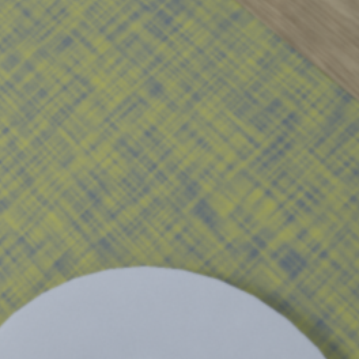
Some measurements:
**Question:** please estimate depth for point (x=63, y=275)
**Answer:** Point (x=63, y=275) sits about 391 millimeters away.

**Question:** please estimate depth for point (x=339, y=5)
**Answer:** Point (x=339, y=5) sits about 1285 millimeters away.

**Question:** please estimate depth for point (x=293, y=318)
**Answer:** Point (x=293, y=318) sits about 386 millimeters away.

